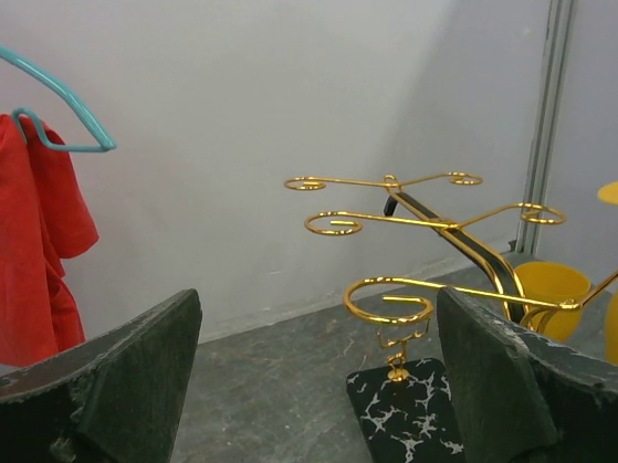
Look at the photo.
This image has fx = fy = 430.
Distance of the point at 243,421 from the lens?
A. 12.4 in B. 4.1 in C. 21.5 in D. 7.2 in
C. 21.5 in
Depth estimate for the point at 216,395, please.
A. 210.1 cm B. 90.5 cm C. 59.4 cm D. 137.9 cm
C. 59.4 cm
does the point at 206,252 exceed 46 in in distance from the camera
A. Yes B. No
B. No
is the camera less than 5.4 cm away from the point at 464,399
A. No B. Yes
A. No
